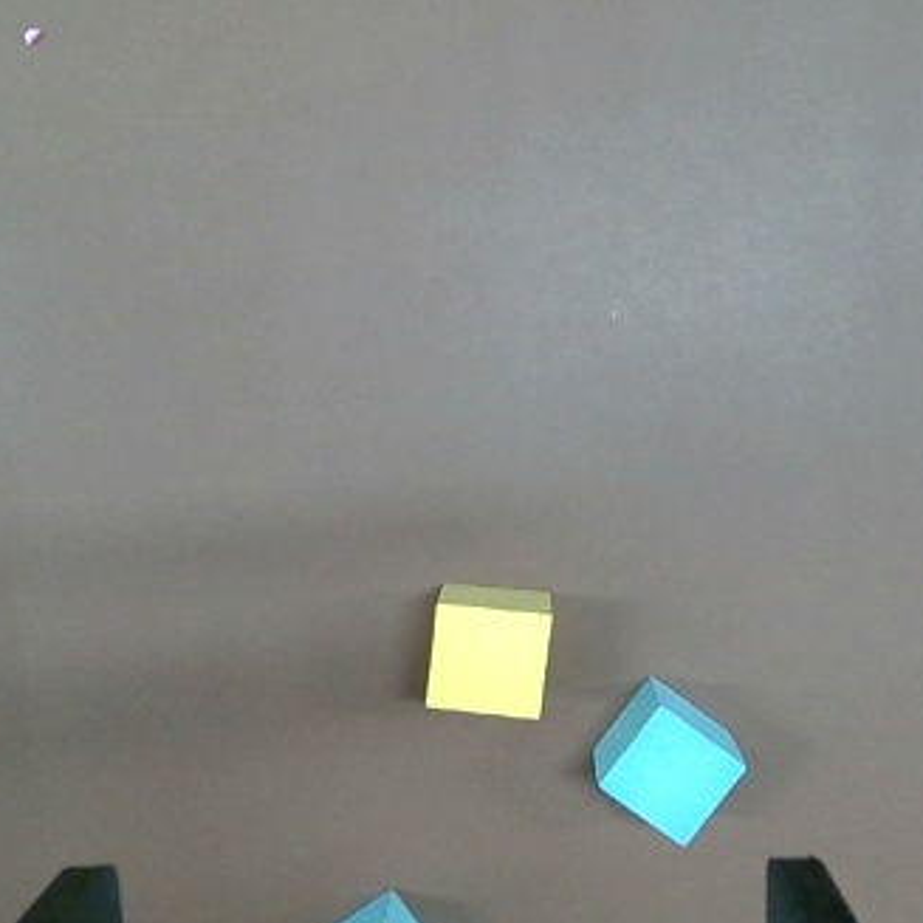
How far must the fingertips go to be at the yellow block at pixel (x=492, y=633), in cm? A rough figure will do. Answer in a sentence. The gap from the gripper tips to the yellow block at pixel (x=492, y=633) is around 43 cm.
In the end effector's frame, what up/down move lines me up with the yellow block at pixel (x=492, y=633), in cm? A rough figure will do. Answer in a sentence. For the arm to point straight at the yellow block at pixel (x=492, y=633), its up/down shift in the tool frame is 7 cm down.
